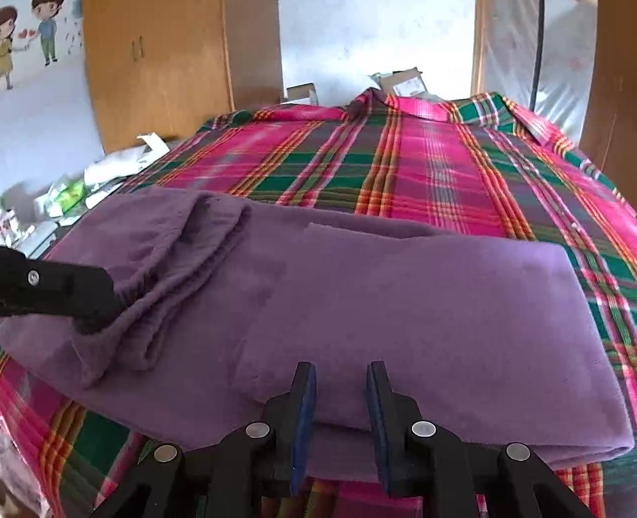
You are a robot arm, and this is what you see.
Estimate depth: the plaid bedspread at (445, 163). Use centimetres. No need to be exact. It's 34 cm away.
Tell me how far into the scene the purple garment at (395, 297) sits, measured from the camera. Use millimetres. Roughly 143 mm from the viewpoint.
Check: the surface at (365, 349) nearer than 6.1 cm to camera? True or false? false
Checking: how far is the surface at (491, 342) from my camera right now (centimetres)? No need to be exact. Roughly 12 cm.
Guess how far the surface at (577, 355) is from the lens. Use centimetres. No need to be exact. 11 cm or so.
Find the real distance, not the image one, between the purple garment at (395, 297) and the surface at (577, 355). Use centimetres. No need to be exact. Around 10 cm, point to point.
